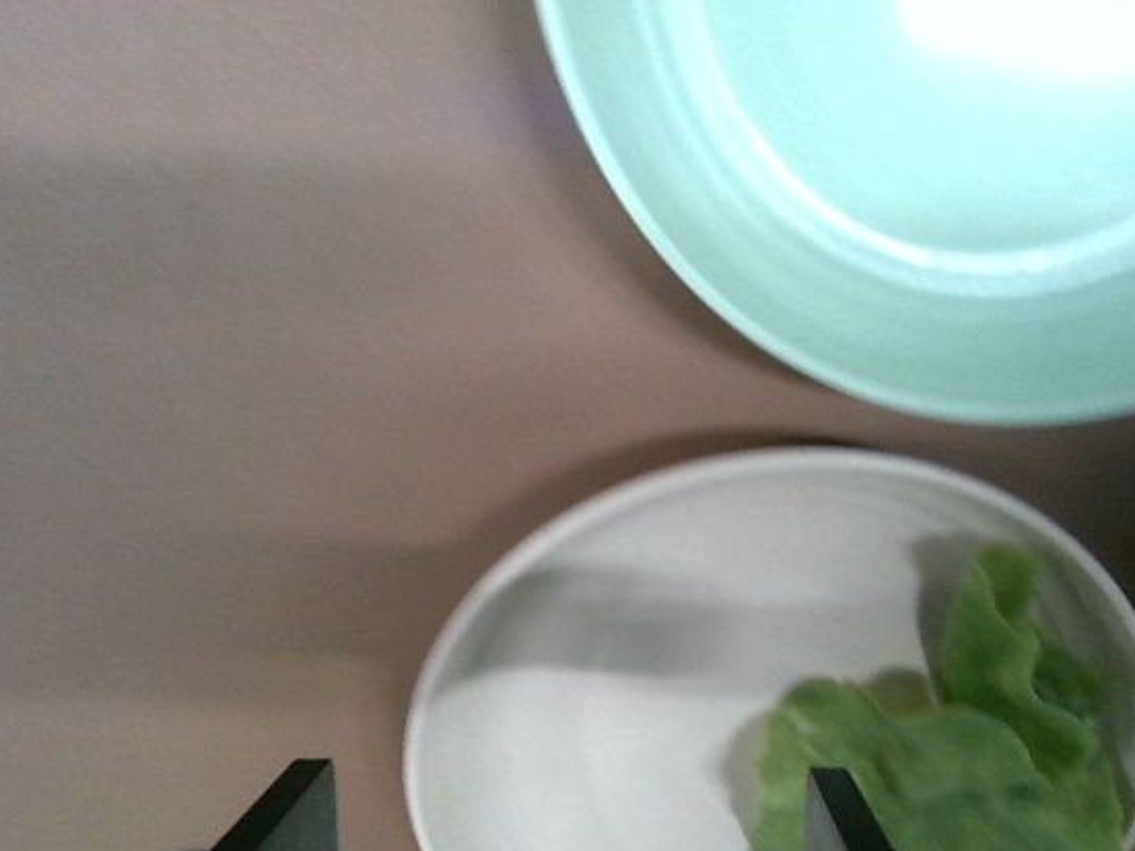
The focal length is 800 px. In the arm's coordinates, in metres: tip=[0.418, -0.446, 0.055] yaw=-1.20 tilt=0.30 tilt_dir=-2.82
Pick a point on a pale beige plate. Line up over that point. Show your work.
Pale beige plate: pixel (616, 722)
Spot straight below the gripper: (585, 655)
Gap right in the picture ≈ 0.008 m
Gap up in the picture ≈ -0.024 m
Picture right, in the arm's axes = (cos(yaw), sin(yaw)) = (cos(-1.20), sin(-1.20)) = (0.362, -0.932)
Picture up, in the arm's axes = (-sin(yaw), cos(yaw)) = (0.932, 0.362)
Move = gap right × picture right + gap up × picture up = 0.008 × (0.362, -0.932) + (-0.024) × (0.932, 0.362) = (-0.019, -0.016) m
Goal = tip + move = (0.418, -0.446) + (-0.019, -0.016) = (0.399, -0.462) m
Length of the move = √((-0.019)² + (-0.016)²) = 0.025 m
Lined up before moving (within 0.02 m)? 0.025 ≥ 0.02, so no
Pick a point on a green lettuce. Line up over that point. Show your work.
Green lettuce: pixel (987, 765)
Spot straight below the gripper: (585, 655)
Gap right in the picture ≈ 0.104 m
Gap up in the picture ≈ -0.022 m
Picture right, in the arm's axes = (cos(yaw), sin(yaw)) = (cos(-1.20), sin(-1.20)) = (0.362, -0.932)
Picture up, in the arm's axes = (-sin(yaw), cos(yaw)) = (0.932, 0.362)
Move = gap right × picture right + gap up × picture up = 0.104 × (0.362, -0.932) + (-0.022) × (0.932, 0.362) = (0.017, -0.105) m
Goal = tip + move = (0.418, -0.446) + (0.017, -0.105) = (0.435, -0.551) m
Length of the move = √(0.017² + (-0.105)²) = 0.106 m
Lined up before moving (within 0.02 m)? 0.106 ≥ 0.02, so no
